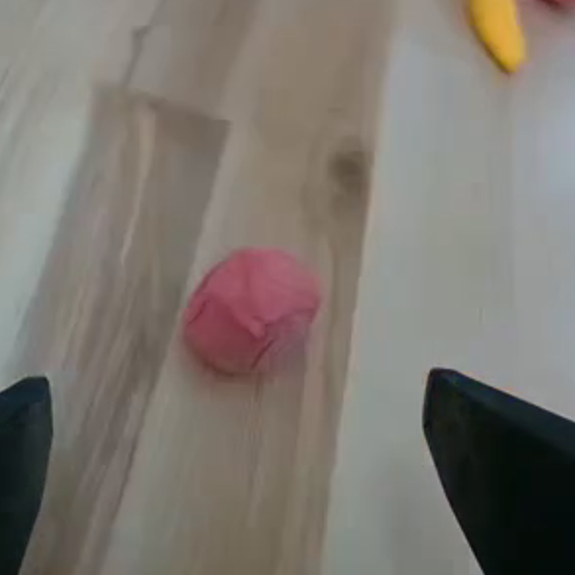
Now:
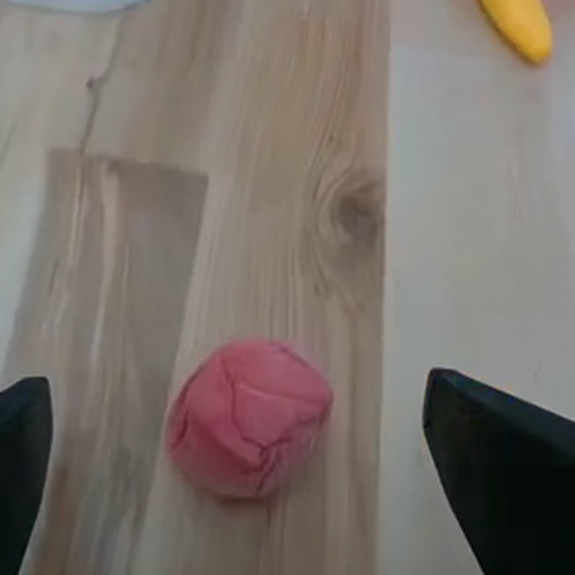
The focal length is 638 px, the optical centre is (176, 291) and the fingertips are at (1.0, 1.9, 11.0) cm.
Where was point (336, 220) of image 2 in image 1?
[332, 175]
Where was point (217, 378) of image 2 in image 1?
[236, 270]
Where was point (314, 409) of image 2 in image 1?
[308, 302]
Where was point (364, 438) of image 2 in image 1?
[336, 352]
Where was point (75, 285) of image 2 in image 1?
[112, 198]
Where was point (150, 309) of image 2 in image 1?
[173, 224]
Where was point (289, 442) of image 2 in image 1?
[286, 325]
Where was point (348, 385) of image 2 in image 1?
[328, 309]
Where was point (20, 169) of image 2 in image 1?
[69, 97]
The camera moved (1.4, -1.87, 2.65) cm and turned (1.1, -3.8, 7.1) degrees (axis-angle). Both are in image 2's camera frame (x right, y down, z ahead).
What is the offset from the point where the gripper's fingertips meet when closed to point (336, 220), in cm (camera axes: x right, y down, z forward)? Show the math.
Same point in image 1: (332, 175)
Lens distortion: small
Corrected for the turn = (332, 175) rotated by (-1.1, 3.8, -7.1) degrees = (362, 164)
Disparity in y = 164 - 220 = -56 px
Pixels from centre = 164 - 291 = -127 px
Depth = (focal length * move down - pixels from centre * move ahead) / disparity = (638 * (-1.87) - (-127) * 2.65) / (-56) = (-1193.06 - (-336.55)) / (-56) = -856.51 / (-56) = 15.3 cm
Right of the camera = (x - centre x) * depth / focal length = (336 - 176) * 15.3 / 638 = 3.8 cm
Down from the camera = (y - centre y) * depth / focal length = (220 - 291) * 15.3 / 638 = -1.7 cm
From the fingertips = (right, down, depth) - fingertips = (3.8, -1.7, 15.3) - (1.0, 1.9, 11.0) = (2.8, -3.6, 4.3) cm
Between the fingers? no
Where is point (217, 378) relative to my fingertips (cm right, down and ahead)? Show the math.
Same point in image 1: (236, 270)
Lens distortion: small
Corrected for the turn = (236, 270) rotated by (-1.1, 3.8, -7.1) degrees = (277, 272)
Disparity in y = 272 - 378 = -106 px
Pixels from centre = 272 - 291 = -19 px
Depth = (focal length * move down - pixels from centre * move ahead) / disparity = (638 * (-1.87) - (-19) * 2.65) / (-106) = (-1193.06 - (-50.35)) / (-106) = -1142.71 / (-106) = 10.8 cm
Right of the camera = (x - centre x) * depth / focal length = (217 - 176) * 10.8 / 638 = 0.7 cm
Down from the camera = (y - centre y) * depth / focal length = (378 - 291) * 10.8 / 638 = 1.5 cm
From the fingertips = (right, down, depth) - fingertips = (0.7, 1.5, 10.8) - (1.0, 1.9, 11.0) = (-0.3, -0.4, -0.2) cm
Between the fingers? yes
